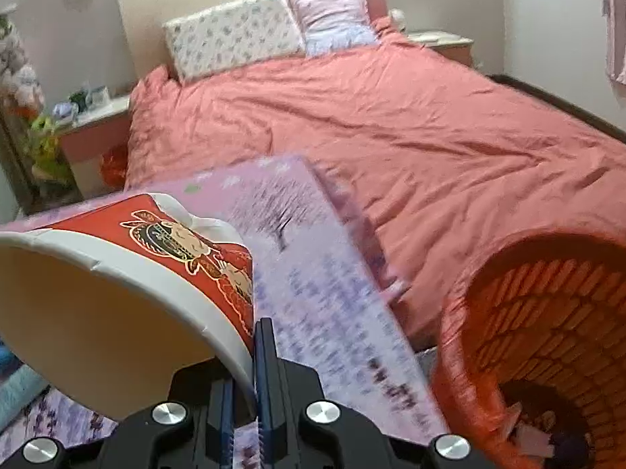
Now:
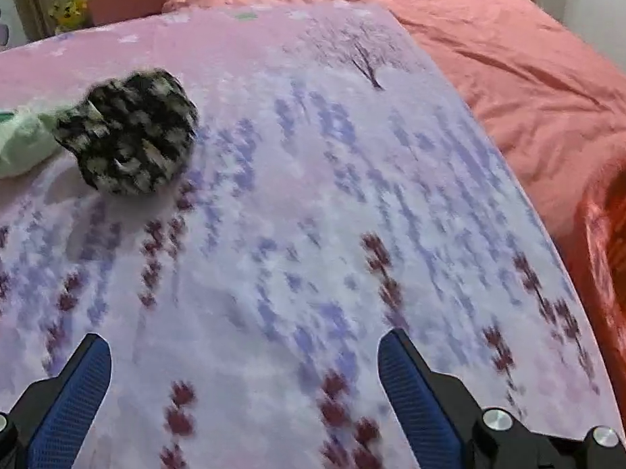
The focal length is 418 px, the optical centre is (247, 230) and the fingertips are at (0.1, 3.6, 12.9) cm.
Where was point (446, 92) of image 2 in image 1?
[335, 240]
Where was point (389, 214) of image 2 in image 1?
[282, 350]
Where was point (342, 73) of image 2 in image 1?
[259, 238]
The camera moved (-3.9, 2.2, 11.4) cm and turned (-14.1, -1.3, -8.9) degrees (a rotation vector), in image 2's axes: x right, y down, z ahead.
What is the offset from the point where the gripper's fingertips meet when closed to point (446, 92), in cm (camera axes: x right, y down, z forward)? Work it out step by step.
Same point in image 1: (335, 240)
Lens distortion: too large to triangulate
Depth ≈ 24.3 cm
Right of the camera ≈ 13.1 cm
Down from the camera ≈ -9.2 cm
From the fingertips = (right, down, depth) - fingertips = (13.1, -9.2, 24.3) - (0.1, 3.6, 12.9) = (13.0, -12.8, 11.4) cm
Is that point where the fingertips would close? no
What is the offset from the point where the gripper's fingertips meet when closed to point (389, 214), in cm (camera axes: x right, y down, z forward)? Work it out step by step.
Same point in image 1: (282, 350)
Lens distortion: small
With the camera's turn undone = (282, 350) rotated by (14.1, 1.3, 8.9) degrees = (280, 249)
Disparity in x = 280 - 389 = -109 px
Pixels from centre = 280 - 247 = 33 px
Depth = (focal length * move right - pixels from centre * move ahead) / disparity = (418 * (-3.9) - 33 * 11.4) / (-109) = (-1630.2 - 376.2) / (-109) = -2006.4 / (-109) = 18.4 cm
Right of the camera ≈ 6.5 cm
Down from the camera ≈ -0.7 cm
From the fingertips = (right, down, depth) - fingertips = (6.5, -0.7, 18.4) - (0.1, 3.6, 12.9) = (6.4, -4.3, 5.5) cm
Is that point where the fingertips would close? no
